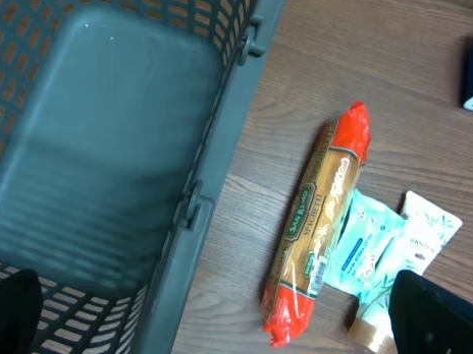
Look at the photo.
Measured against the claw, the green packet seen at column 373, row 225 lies right.
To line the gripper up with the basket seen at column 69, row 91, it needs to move 18.9 cm to the left.
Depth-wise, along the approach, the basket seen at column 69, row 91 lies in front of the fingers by 37.3 cm.
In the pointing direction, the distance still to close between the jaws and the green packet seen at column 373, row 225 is 27.9 cm.
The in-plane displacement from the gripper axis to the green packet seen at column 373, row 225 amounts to 20.9 cm to the right and 17.6 cm down.
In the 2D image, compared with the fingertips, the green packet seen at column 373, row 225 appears higher.
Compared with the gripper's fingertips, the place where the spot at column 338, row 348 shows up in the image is lower.
